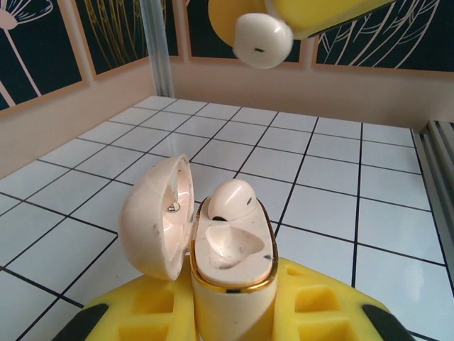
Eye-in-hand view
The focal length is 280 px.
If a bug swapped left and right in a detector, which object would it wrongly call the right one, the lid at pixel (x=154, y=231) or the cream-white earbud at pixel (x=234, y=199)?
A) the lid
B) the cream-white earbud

A)

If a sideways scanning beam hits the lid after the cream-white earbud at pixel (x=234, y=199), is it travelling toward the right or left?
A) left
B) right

A)

